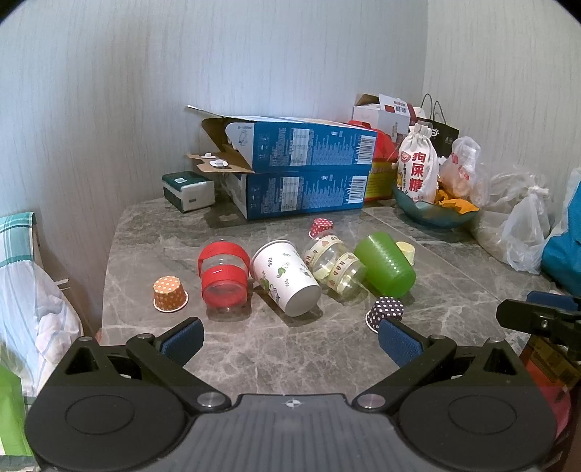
straight-line distance the marble table at (275, 349) to pixel (261, 376) - 1.6 in
measured distance pixel (329, 102) to pixel (152, 418) - 35.9 in
distance camera to pixel (212, 159) - 23.1 in
distant one of pixel (261, 376), pixel (329, 102) - Pixel (329, 102)
depth reading for the marble table at (275, 349) - 11.4 in
pixel (442, 107) z distance from camera - 33.5 in
pixel (107, 228) to pixel (152, 418) depth separation - 22.8 in
pixel (442, 206) depth (from camera) - 20.7 in
